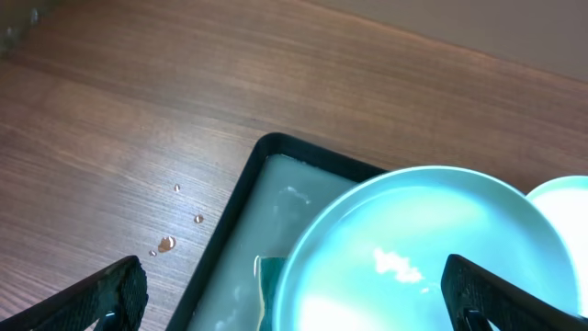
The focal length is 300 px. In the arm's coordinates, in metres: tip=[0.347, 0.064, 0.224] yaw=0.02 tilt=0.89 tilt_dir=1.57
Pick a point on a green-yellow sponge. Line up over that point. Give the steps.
Green-yellow sponge: pixel (267, 287)
Where the gripper would land: (285, 294)
Gap right in the picture ≈ -0.018 m
Gap up in the picture ≈ 0.006 m
Picture right, in the arm's axes = (cos(yaw), sin(yaw)) = (cos(0.02), sin(0.02)) = (1.000, 0.020)
Picture up, in the arm's axes = (-sin(yaw), cos(yaw)) = (-0.020, 1.000)
Move = gap right · picture right + gap up · picture up = -0.018 · (1.000, 0.020) + 0.006 · (-0.020, 1.000) = (-0.018, 0.006) m
Goal = tip + move = (0.347, 0.064) + (-0.018, 0.006) = (0.329, 0.070) m
Length of the move = √((-0.018)² + 0.006²) = 0.019 m
Already lined up (within 0.02 m)? 0.019 < 0.02, so yes
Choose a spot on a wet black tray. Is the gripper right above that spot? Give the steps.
Wet black tray: pixel (241, 197)
Where the gripper would land: (285, 294)
Gap right in the picture ≈ -0.052 m
Gap up in the picture ≈ 0.099 m
Picture right, in the arm's axes = (cos(yaw), sin(yaw)) = (cos(0.02), sin(0.02)) = (1.000, 0.020)
Picture up, in the arm's axes = (-sin(yaw), cos(yaw)) = (-0.020, 1.000)
Move = gap right · picture right + gap up · picture up = -0.052 · (1.000, 0.020) + 0.099 · (-0.020, 1.000) = (-0.054, 0.098) m
Goal = tip + move = (0.347, 0.064) + (-0.054, 0.098) = (0.293, 0.162) m
Length of the move = √((-0.054)² + 0.098²) = 0.112 m
Lined up (within 0.02 m)? 0.112 ≥ 0.02, so no
